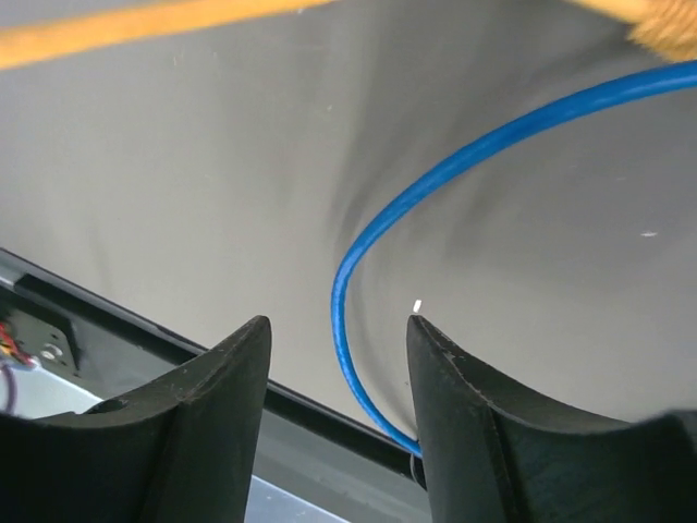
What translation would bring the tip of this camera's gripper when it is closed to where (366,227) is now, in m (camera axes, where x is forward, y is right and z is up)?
(0.022, 0.011, 0.035)

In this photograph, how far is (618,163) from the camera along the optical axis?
0.414 feet

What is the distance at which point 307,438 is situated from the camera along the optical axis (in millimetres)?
306

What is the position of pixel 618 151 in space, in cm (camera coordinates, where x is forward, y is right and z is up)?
(12.4, 7.9, 3.3)

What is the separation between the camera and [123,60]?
0.159 metres

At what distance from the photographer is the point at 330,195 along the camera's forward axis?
0.550 ft

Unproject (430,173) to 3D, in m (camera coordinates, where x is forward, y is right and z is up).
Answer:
(0.135, 0.026, 0.029)

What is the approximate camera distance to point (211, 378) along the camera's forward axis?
3.49 inches

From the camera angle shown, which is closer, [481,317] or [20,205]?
[481,317]

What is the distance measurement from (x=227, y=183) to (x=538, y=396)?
0.146 meters

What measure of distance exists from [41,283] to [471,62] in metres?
0.320

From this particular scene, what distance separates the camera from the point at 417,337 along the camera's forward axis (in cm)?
13.1

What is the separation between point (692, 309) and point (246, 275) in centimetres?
18.5

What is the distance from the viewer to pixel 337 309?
187mm

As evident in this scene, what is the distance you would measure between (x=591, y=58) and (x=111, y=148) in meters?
0.188

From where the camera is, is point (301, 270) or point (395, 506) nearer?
point (301, 270)

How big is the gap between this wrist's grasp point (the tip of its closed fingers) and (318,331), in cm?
7.8

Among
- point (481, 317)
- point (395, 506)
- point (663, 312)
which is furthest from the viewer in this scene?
point (395, 506)

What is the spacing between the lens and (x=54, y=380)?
1.299ft

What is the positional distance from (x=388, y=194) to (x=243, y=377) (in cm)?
8.5

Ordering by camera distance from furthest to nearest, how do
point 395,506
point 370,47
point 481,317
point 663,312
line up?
1. point 395,506
2. point 481,317
3. point 663,312
4. point 370,47

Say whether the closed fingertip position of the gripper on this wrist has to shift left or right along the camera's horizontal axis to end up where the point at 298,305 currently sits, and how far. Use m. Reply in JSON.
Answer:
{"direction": "left", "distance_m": 0.022}

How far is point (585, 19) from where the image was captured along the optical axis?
107mm

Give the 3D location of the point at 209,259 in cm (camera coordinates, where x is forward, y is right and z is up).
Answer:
(21.7, -7.1, 0.3)

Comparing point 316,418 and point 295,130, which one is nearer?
point 295,130

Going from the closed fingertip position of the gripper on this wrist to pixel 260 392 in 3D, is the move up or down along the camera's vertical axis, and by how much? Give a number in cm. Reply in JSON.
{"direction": "down", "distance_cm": 1.9}

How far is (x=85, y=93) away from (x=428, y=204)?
0.484ft
